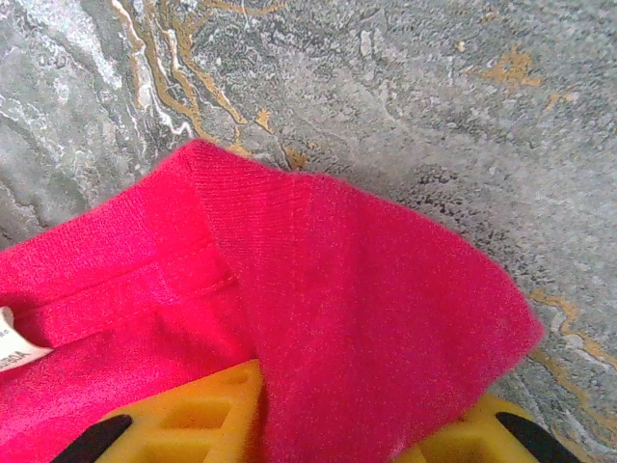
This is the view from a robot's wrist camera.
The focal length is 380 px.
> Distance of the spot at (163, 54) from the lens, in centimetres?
around 9.6 centimetres
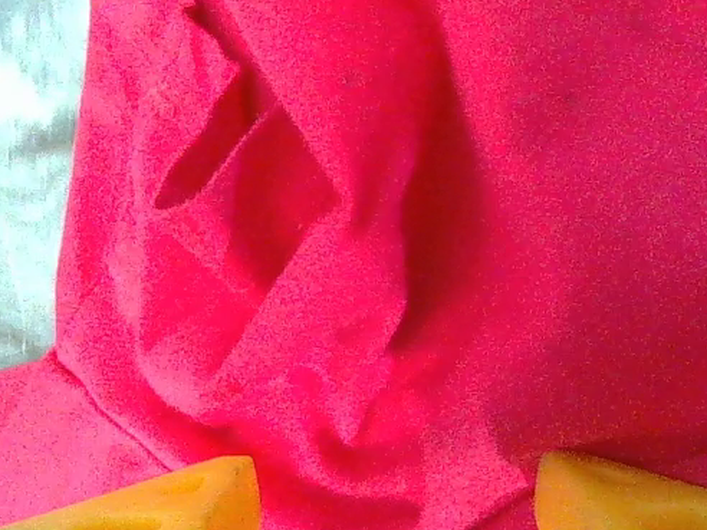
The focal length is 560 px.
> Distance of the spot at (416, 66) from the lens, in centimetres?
around 10.2 centimetres
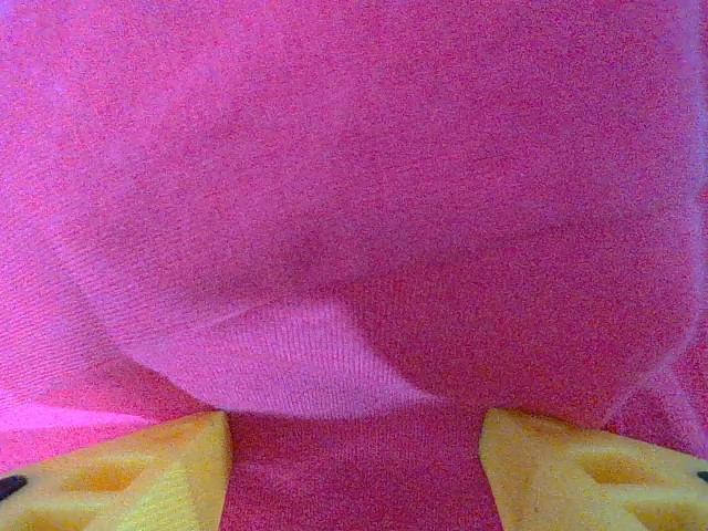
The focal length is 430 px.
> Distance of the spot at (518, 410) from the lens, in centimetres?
around 8.6 centimetres
